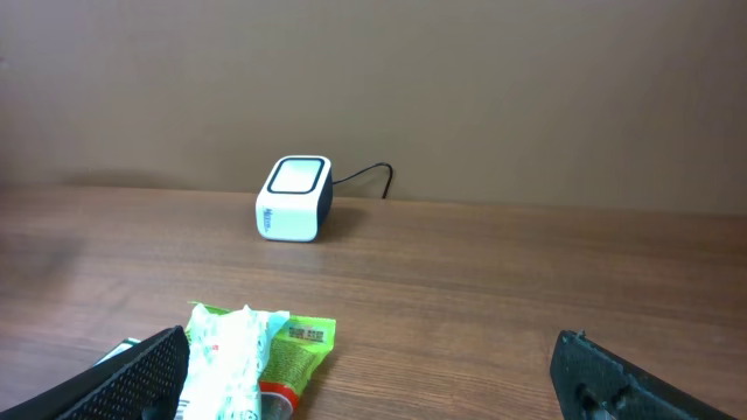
<question>Measure the gap from the fingertips to the green packet. Give it in centimetres. Answer in a sentence.</question>
<answer>Distance from the claw tips to the green packet is estimated at 24.6 centimetres.</answer>
